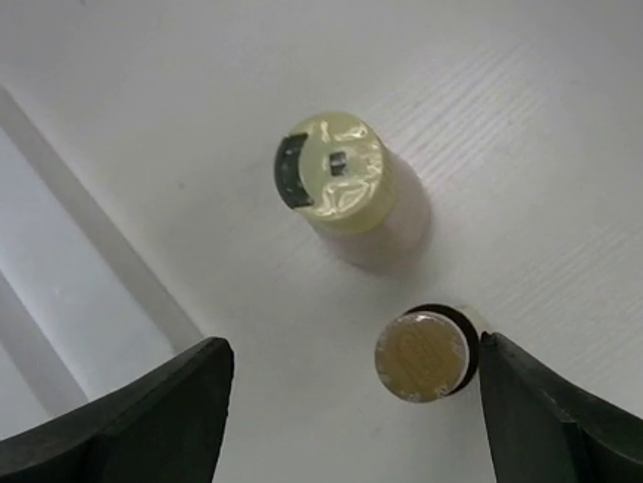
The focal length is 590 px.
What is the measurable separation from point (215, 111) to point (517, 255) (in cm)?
20.7

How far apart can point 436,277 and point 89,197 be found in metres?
0.230

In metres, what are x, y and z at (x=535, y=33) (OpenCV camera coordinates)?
(0.124, -0.120, 0.334)

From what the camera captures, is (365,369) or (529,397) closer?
(529,397)

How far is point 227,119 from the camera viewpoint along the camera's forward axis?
1.244 ft

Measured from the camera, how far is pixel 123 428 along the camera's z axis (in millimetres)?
89

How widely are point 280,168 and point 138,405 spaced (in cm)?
16.0

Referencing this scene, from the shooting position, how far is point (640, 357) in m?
0.293

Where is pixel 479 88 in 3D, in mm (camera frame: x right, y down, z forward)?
(92, -89, 338)

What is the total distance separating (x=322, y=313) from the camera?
0.344 metres

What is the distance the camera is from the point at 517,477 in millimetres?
104

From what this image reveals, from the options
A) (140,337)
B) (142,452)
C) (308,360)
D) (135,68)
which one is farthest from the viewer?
(135,68)

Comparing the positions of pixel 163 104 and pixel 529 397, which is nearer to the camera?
pixel 529 397

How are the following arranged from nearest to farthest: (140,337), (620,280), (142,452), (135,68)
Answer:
(142,452)
(620,280)
(140,337)
(135,68)

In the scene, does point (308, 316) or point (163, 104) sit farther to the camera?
point (163, 104)

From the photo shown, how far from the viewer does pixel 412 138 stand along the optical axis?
34.4 cm

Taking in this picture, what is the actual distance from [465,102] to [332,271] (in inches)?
4.94

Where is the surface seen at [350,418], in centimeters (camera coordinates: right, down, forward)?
(1.7, 10.2, 33.1)

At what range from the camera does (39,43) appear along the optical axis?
42.6cm

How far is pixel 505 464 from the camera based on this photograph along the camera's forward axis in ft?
0.377

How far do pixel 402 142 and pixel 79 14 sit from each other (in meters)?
0.245

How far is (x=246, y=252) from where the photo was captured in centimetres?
36.3

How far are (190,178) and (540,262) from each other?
21.9 centimetres
